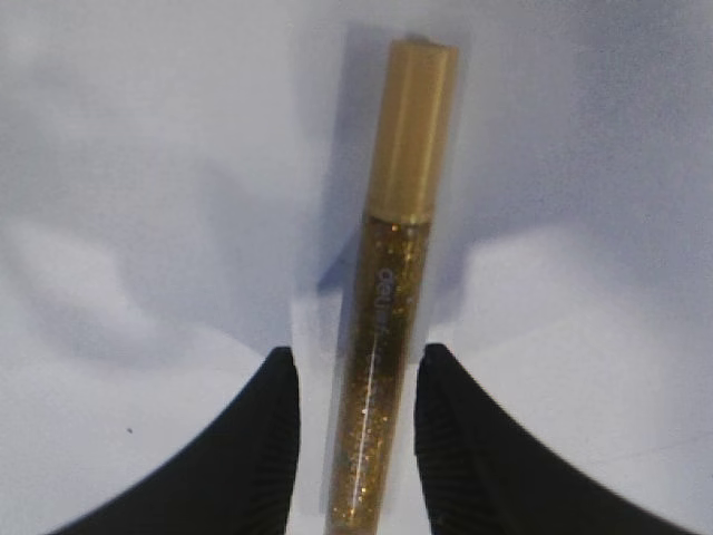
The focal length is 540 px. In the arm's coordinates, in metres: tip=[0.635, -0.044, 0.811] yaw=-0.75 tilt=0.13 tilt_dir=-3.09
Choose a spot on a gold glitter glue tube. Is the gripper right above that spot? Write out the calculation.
Gold glitter glue tube: at (386, 333)
Spot straight below the gripper: (354, 352)
Offset right in the picture ≈ 0.007 m
Offset up in the picture ≈ 0.005 m
Picture right, in the arm's axes = (cos(yaw), sin(yaw)) = (cos(-0.75), sin(-0.75)) = (0.732, -0.682)
Picture up, in the arm's axes = (-sin(yaw), cos(yaw)) = (0.682, 0.732)
Move = offset right * picture right + offset up * picture up = 0.007 * (0.732, -0.682) + 0.005 * (0.682, 0.732) = (0.009, -0.001) m
Target = tip + move = (0.635, -0.044) + (0.009, -0.001) = (0.644, -0.045) m
Length of the move = sqrt(0.009^2 + (-0.001)^2) = 0.009 m
Lined up (within 0.02 m)? 0.009 < 0.02, so yes
